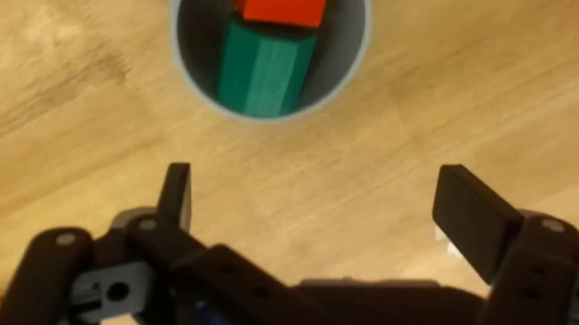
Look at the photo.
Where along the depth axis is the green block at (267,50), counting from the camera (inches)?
7.6 in
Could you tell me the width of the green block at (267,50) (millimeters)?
38 mm
